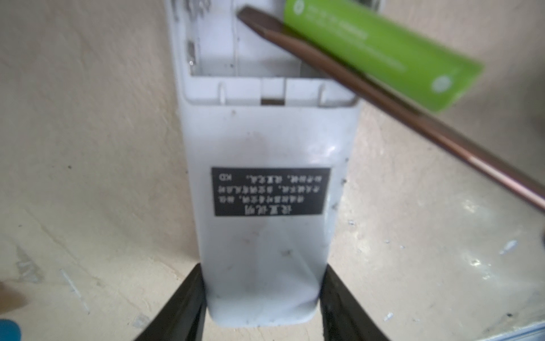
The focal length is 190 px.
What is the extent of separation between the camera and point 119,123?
0.232 feet

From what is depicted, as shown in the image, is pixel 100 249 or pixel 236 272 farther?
pixel 100 249

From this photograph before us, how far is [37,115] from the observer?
0.069 meters

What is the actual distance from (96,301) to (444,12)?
8.17 inches

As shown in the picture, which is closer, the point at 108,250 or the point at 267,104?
the point at 267,104

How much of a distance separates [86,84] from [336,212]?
0.096m

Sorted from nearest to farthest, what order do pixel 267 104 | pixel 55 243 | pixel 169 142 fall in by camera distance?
1. pixel 267 104
2. pixel 169 142
3. pixel 55 243

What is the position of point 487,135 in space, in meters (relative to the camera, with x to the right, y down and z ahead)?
(0.093, -0.011, 0.078)

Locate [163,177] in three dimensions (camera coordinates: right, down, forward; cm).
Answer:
(-4.2, 0.5, 8.1)

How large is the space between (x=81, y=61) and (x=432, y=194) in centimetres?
14.9

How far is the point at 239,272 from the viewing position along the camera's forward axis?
0.075 meters

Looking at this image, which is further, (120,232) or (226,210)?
(120,232)

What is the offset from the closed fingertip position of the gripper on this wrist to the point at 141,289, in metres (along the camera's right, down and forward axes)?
(-0.070, 0.018, 0.019)

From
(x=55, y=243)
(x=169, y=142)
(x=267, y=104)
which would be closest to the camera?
(x=267, y=104)

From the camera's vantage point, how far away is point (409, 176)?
0.085 metres

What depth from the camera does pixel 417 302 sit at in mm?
129

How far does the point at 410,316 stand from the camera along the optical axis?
0.135m

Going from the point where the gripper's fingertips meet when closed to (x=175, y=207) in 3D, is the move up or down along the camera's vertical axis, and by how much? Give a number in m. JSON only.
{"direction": "up", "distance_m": 0.032}

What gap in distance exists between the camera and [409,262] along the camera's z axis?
111 millimetres

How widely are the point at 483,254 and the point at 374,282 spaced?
0.061m

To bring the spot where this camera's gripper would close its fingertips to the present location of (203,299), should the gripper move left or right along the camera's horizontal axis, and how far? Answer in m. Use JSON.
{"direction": "left", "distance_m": 0.025}

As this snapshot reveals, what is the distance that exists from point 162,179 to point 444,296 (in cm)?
18.6

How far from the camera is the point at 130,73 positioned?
6.4 cm

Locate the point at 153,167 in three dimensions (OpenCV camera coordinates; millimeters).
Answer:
(-45, 1, 79)

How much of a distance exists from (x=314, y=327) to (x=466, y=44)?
0.167 meters

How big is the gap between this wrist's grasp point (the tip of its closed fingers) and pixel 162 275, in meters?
0.058

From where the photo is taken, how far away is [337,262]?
0.355ft
